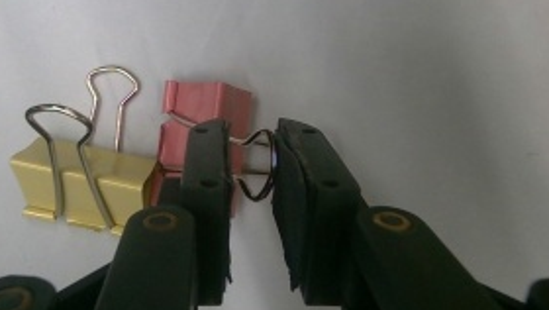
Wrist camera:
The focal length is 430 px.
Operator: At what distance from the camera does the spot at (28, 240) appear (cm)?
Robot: 14.1 centimeters
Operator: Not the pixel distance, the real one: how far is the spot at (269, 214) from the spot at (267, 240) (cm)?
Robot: 0.9 centimeters
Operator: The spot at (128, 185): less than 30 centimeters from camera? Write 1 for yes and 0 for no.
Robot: 1
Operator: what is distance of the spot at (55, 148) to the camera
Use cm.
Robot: 13.0 centimeters
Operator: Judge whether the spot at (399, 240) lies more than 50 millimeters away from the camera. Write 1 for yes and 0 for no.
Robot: 1
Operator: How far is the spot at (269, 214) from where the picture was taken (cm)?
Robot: 14.8 centimeters
